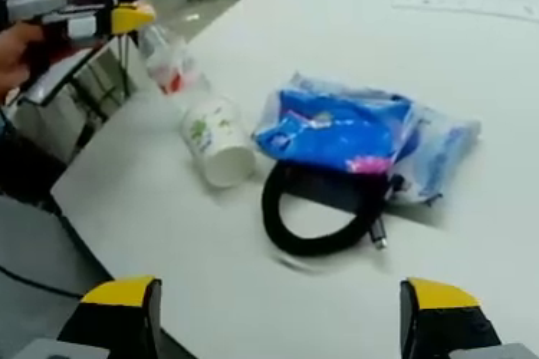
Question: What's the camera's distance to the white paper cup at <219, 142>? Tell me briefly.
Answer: The white paper cup at <219, 142> sits about 0.29 m away.

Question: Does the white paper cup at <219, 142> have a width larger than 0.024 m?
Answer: Yes.

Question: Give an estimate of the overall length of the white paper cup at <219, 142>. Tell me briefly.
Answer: close to 0.10 m

